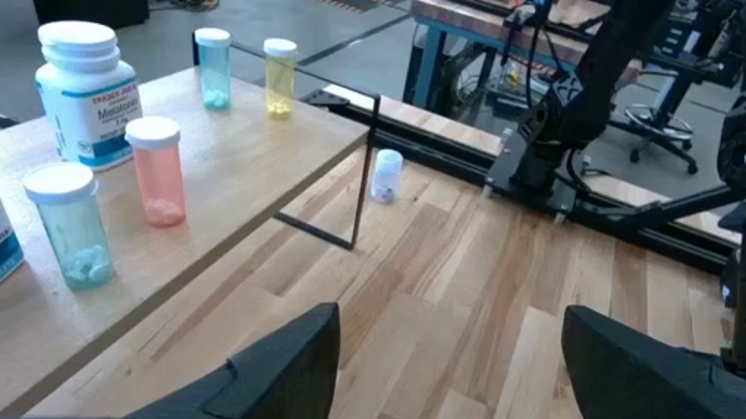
**If a rail moved the gripper sideways until it reached the small bottle seen at (60, 185), would it carry the gripper left or right in the camera image?**
left

**With the gripper at the image centre, which of its sides is more likely to bump the pink vial, right or left?**
left

